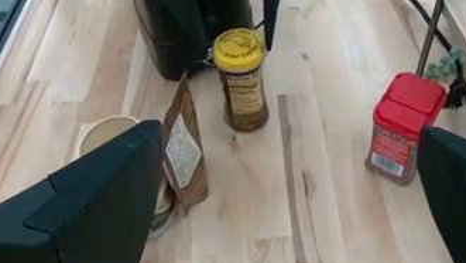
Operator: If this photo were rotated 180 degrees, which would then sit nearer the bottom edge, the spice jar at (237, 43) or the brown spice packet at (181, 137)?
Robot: the spice jar
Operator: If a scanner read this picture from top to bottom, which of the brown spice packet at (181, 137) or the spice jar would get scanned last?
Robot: the brown spice packet
